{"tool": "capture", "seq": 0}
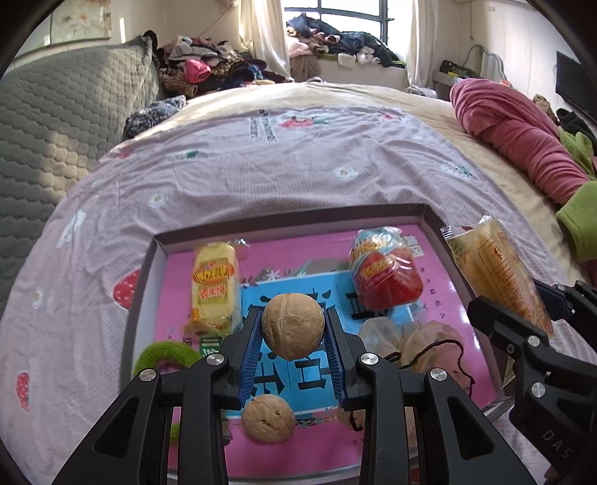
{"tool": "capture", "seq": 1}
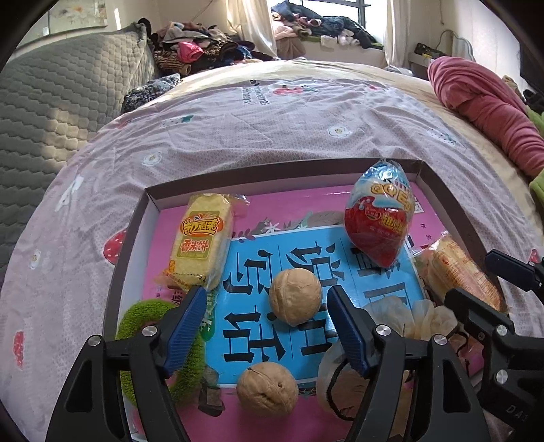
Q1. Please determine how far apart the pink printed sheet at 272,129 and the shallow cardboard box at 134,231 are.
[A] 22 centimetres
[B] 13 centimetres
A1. A

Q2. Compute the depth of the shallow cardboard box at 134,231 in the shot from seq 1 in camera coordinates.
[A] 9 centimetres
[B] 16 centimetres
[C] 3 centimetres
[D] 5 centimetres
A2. B

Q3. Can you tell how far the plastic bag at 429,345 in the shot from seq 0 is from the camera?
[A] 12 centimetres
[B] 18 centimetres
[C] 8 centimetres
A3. A

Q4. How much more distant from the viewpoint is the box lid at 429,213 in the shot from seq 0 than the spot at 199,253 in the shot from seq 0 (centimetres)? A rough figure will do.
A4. 3 centimetres

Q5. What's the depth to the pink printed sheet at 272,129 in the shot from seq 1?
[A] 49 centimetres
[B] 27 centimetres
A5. B

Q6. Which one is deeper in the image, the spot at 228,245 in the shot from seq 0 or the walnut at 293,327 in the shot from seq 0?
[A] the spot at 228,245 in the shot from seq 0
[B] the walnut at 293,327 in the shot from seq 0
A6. A

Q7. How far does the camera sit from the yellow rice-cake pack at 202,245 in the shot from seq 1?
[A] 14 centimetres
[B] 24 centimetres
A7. A

